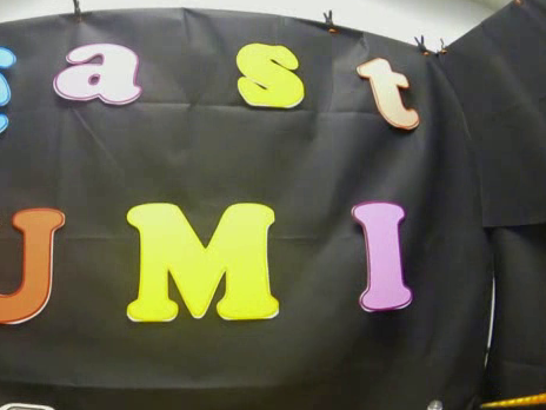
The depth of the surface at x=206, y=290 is 31.4 inches.
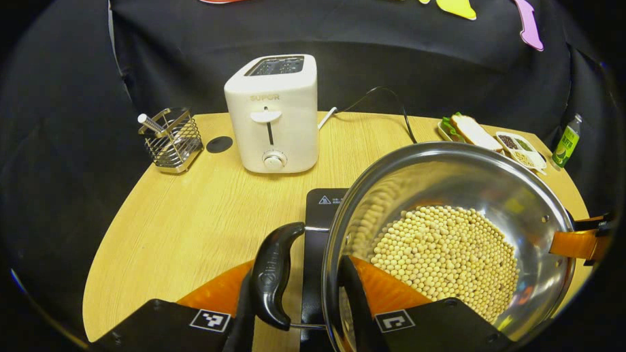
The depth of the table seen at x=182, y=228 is 9.4 inches.
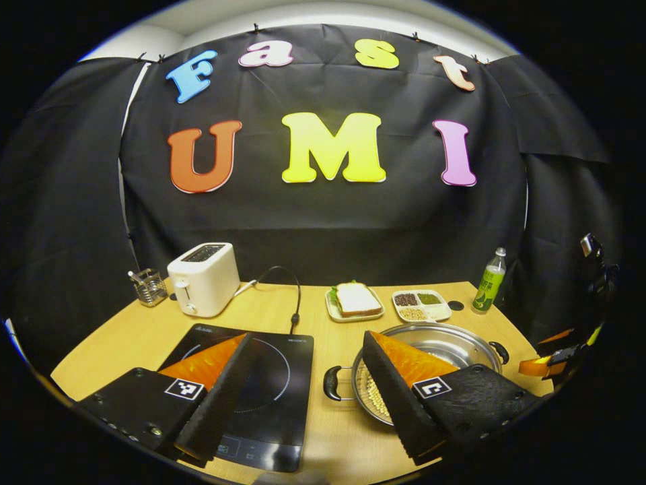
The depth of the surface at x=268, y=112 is 23.9 inches.
